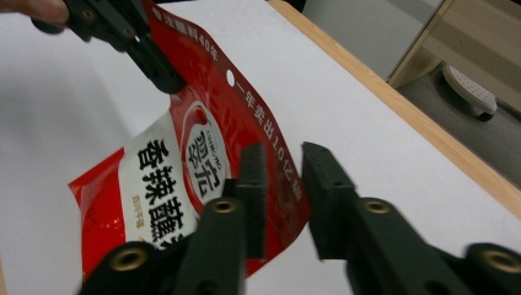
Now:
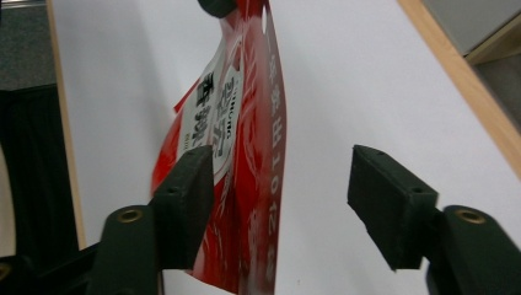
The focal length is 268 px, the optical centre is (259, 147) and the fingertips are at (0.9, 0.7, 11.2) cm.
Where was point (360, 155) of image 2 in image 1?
[305, 152]
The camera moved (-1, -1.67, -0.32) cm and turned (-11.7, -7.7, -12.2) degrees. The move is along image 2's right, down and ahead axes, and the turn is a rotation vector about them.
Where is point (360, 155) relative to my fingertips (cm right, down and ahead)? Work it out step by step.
Match in image 1: (305, 152)
Lens distortion: small
Corrected for the turn = (305, 152) rotated by (11.7, 7.7, 12.2) degrees = (348, 110)
Parallax in y = 110 - 155 = -45 px
Pixels from centre = 110 - 147 = -37 px
Depth = (focal length * move down - pixels from centre * move ahead) / parallax = (268 * (-1.67) - (-37) * (-0.32)) / (-45) = (-447.56 - 11.84) / (-45) = -459.4 / (-45) = 10.2 cm
Right of the camera = (x - centre x) * depth / focal length = (360 - 259) * 10.2 / 268 = 3.8 cm
Down from the camera = (y - centre y) * depth / focal length = (155 - 147) * 10.2 / 268 = 0.3 cm
Offset = (right, down, depth) - fingertips = (3.8, 0.3, 10.2) - (0.9, 0.7, 11.2) = (2.9, -0.4, -1.0) cm
Would closing now pinch that exact spot? maybe
